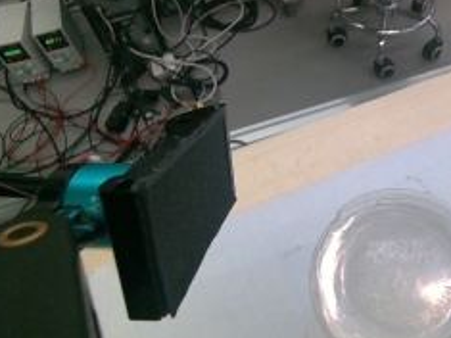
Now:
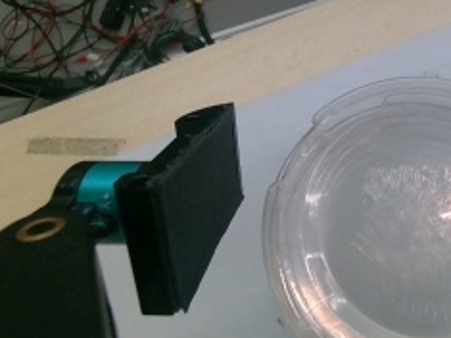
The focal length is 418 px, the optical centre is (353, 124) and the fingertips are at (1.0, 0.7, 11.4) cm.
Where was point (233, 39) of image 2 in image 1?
[244, 149]
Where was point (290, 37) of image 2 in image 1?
[294, 147]
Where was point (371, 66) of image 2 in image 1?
[363, 172]
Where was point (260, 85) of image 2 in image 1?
[267, 188]
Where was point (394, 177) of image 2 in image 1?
[384, 248]
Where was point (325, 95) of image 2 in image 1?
[325, 197]
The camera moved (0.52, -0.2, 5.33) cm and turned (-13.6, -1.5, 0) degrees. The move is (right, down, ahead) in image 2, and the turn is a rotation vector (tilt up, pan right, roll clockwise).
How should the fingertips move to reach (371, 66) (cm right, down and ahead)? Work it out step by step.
Same point in image 1: (363, 172)
Lens distortion: small
Corrected for the turn = (363, 172) rotated by (13.6, 1.5, 0) degrees = (374, 72)
Parallax in y = 72 − 66 = 6 px, too small to triangulate
Estimated depth ≈ 29.2 cm
Right of the camera = (x − centre x) × depth ÷ focal length = (371 − 353) × 29.2 ÷ 418 = 1.3 cm
Down from the camera = (y − centre y) × depth ÷ focal length = (66 − 124) × 29.2 ÷ 418 = -4.1 cm
Offset = (right, down, depth) − fingertips = (1.3, -4.1, 29.2) − (1.0, 0.7, 11.4) = (0.3, -4.8, 17.8) cm
If I closed now, would that point be between the fingertips? no
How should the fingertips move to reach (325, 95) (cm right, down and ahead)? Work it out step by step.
Same point in image 1: (325, 197)
Lens distortion: small, but the point shifts too little to triangulate reliably
Estimated depth ≈ 28.2 cm
Right of the camera = (x − centre x) × depth ÷ focal length = (325 − 353) × 28.2 ÷ 418 = -1.9 cm
Down from the camera = (y − centre y) × depth ÷ focal length = (95 − 124) × 28.2 ÷ 418 = -2.0 cm
Offset = (right, down, depth) − fingertips = (-1.9, -2.0, 28.2) − (1.0, 0.7, 11.4) = (-2.9, -2.7, 16.8) cm
If I closed now, would that point be between the fingertips? no
